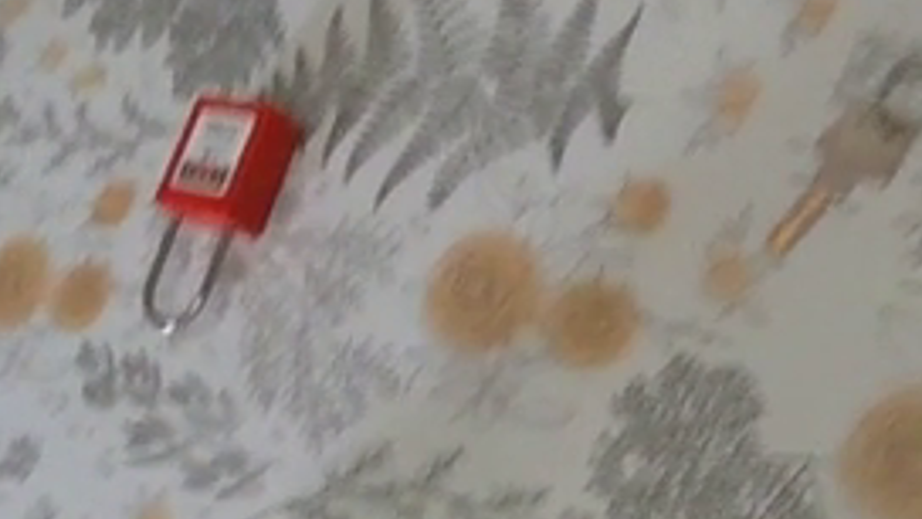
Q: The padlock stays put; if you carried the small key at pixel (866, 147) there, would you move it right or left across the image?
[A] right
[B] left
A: B
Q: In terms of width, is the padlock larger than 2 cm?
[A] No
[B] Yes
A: B
